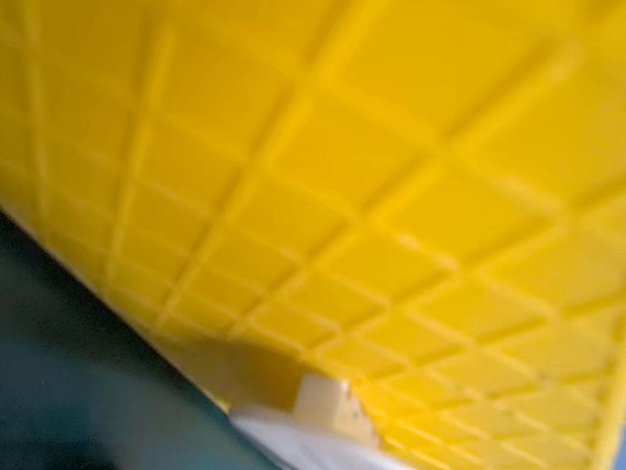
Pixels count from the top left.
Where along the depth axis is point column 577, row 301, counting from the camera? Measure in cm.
5.8
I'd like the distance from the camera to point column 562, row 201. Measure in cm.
5.0
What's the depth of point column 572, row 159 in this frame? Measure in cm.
4.8
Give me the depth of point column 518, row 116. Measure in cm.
4.6
